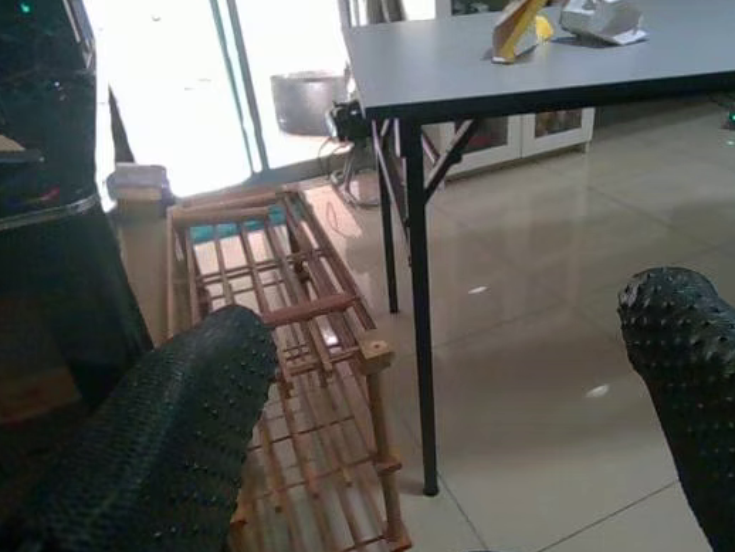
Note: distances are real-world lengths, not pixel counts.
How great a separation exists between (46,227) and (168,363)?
0.472m

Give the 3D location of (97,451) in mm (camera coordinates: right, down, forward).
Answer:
(-29, 19, 62)

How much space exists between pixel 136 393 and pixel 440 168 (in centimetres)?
73.4

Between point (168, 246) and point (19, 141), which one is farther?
point (168, 246)

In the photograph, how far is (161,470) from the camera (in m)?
0.064

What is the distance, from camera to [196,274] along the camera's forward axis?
833 mm

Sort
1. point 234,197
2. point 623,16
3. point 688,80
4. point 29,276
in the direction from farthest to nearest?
point 234,197, point 623,16, point 688,80, point 29,276

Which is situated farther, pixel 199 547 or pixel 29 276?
pixel 29 276

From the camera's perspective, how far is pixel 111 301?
53.0cm

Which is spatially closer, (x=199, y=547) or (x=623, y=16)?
(x=199, y=547)

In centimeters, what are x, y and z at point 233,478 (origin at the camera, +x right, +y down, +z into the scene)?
(-1.9, 2.9, 8.2)

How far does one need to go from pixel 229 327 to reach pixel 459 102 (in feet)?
1.911

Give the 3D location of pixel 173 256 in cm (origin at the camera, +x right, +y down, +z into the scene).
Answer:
(-28.5, -2.8, 86.9)

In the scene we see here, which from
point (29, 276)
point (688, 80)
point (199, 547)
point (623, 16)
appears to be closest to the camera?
point (199, 547)

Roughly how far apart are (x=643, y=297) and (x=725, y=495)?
0.032 metres

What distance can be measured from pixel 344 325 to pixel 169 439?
2.059ft

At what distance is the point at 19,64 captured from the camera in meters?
0.856

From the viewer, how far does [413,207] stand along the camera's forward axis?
2.338 ft

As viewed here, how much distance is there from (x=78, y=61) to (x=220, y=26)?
1139 millimetres

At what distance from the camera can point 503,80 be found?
2.193ft

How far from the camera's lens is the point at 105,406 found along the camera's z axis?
0.229ft

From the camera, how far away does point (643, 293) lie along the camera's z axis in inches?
3.46

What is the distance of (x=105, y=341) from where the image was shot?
0.542 m
